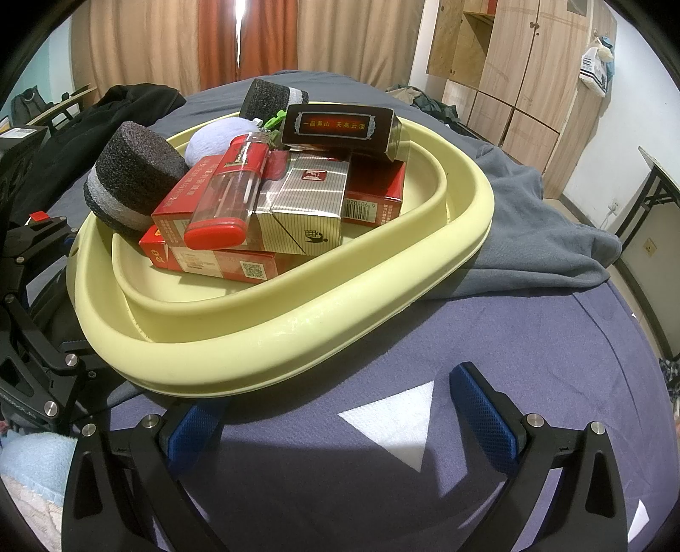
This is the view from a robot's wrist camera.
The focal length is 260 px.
What is the distance between the camera and the spot at 491,475, in cm?
8.1cm
Can you estimate how far the spot at 491,475 is from the spot at 416,356, in cm?
7.2cm
How far into the scene is the spot at 416,356, counting from the camera, in cm?
11.9cm
